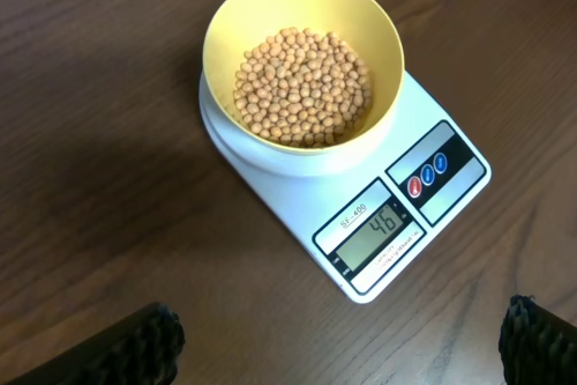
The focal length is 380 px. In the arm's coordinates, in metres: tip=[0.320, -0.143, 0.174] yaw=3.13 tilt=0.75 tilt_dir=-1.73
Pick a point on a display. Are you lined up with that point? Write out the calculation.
Display: at (382, 224)
Where the gripper would land if lowered straight down: (307, 310)
Error right in the picture: about 0.051 m
Error up in the picture: about 0.060 m
Picture right, in the arm's axes = (cos(yaw), sin(yaw)) = (cos(3.13), sin(3.13)) = (-1.000, 0.012)
Picture up, in the arm's axes = (-sin(yaw), cos(yaw)) = (-0.012, -1.000)
Move = error right * picture right + error up * picture up = 0.051 * (-1.000, 0.012) + 0.060 * (-0.012, -1.000) = (-0.052, -0.059) m
New position = tip + move = (0.320, -0.143) + (-0.052, -0.059) = (0.268, -0.202) m
Distance to move = sqrt((-0.052)^2 + (-0.059)^2) = 0.079 m
Lined up (within 0.02 m)? 0.079 >= 0.02, so no
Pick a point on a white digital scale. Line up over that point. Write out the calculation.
White digital scale: at (365, 204)
Where the gripper would land if lowered straight down: (307, 310)
Error right in the picture: about 0.038 m
Error up in the picture: about 0.073 m
Picture right, in the arm's axes = (cos(yaw), sin(yaw)) = (cos(3.13), sin(3.13)) = (-1.000, 0.012)
Picture up, in the arm's axes = (-sin(yaw), cos(yaw)) = (-0.012, -1.000)
Move = error right * picture right + error up * picture up = 0.038 * (-1.000, 0.012) + 0.073 * (-0.012, -1.000) = (-0.039, -0.073) m
New position = tip + move = (0.320, -0.143) + (-0.039, -0.073) = (0.281, -0.216) m
Distance to move = sqrt((-0.039)^2 + (-0.073)^2) = 0.083 m
Lined up before moving (within 0.02 m)? 0.083 >= 0.02, so no
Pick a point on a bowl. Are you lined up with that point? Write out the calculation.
Bowl: at (267, 7)
Where the gripper would land if lowered straight down: (307, 310)
Error right in the picture: about -0.035 m
Error up in the picture: about 0.190 m
Picture right, in the arm's axes = (cos(yaw), sin(yaw)) = (cos(3.13), sin(3.13)) = (-1.000, 0.012)
Picture up, in the arm's axes = (-sin(yaw), cos(yaw)) = (-0.012, -1.000)
Move = error right * picture right + error up * picture up = -0.035 * (-1.000, 0.012) + 0.190 * (-0.012, -1.000) = (0.033, -0.190) m
New position = tip + move = (0.320, -0.143) + (0.033, -0.190) = (0.353, -0.333) m
Distance to move = sqrt(0.033^2 + (-0.190)^2) = 0.193 m
Lined up (within 0.02 m)? 0.193 >= 0.02, so no
